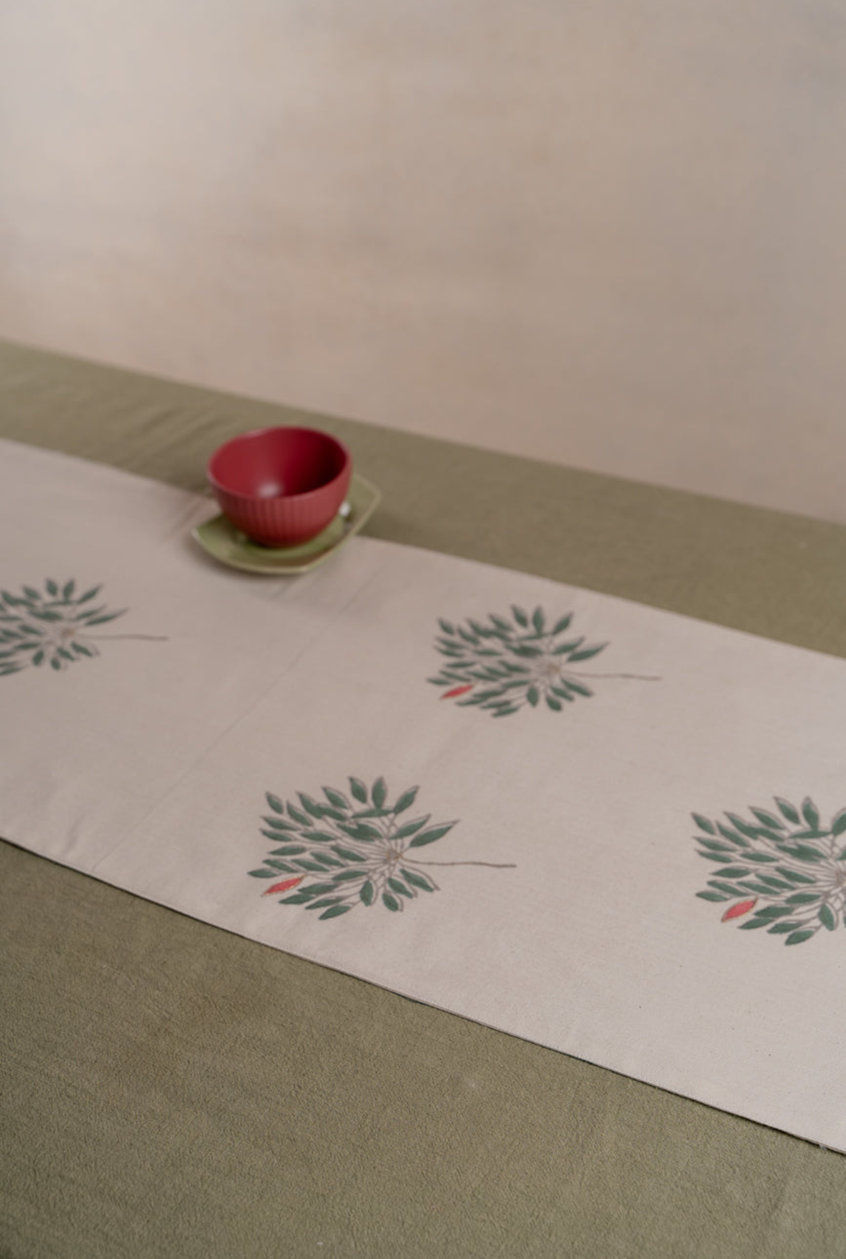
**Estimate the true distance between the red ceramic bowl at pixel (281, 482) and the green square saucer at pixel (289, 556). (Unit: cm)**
approx. 7.0 cm

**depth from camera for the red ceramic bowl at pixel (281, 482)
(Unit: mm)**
approx. 1251 mm

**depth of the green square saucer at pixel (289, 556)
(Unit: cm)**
approx. 121.0 cm

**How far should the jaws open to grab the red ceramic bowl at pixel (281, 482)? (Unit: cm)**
approx. 10.0 cm

